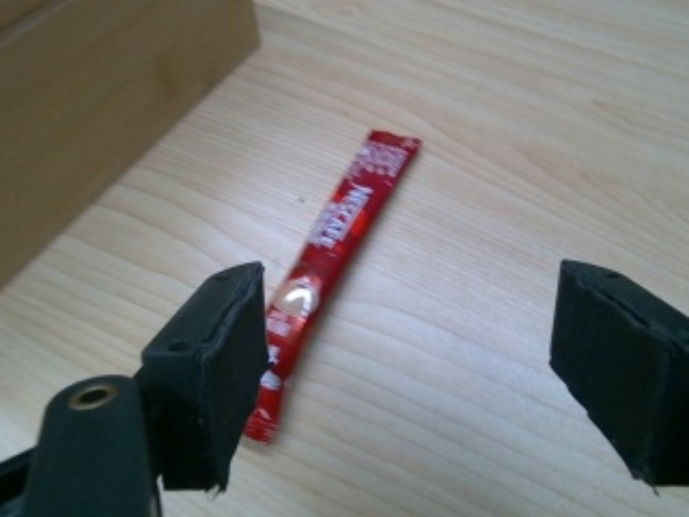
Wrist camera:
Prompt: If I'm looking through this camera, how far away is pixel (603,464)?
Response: Depth: 152 mm.

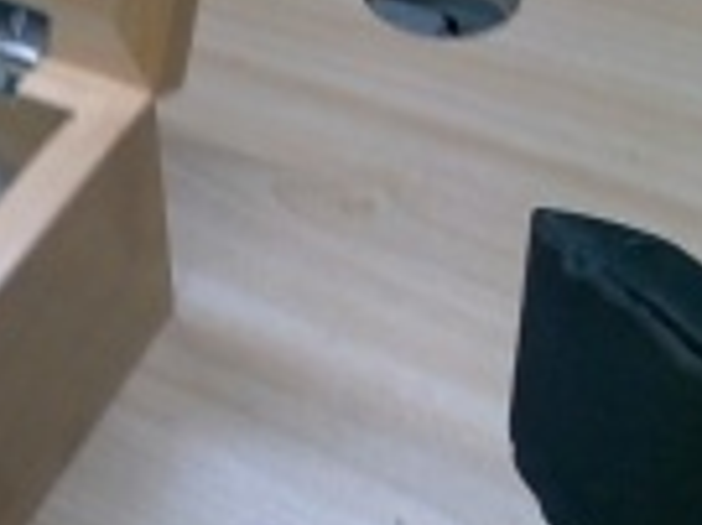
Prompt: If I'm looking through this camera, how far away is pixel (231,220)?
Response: Depth: 303 mm.

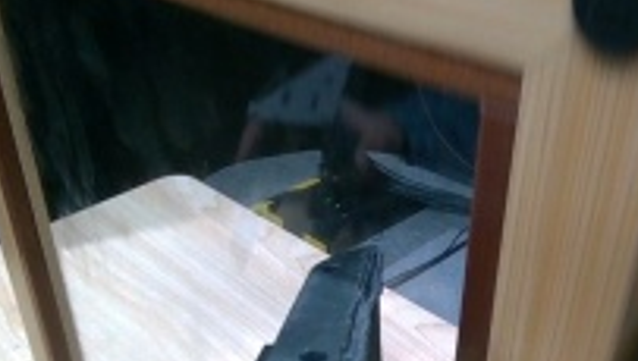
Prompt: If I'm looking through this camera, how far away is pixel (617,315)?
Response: Depth: 73 mm.

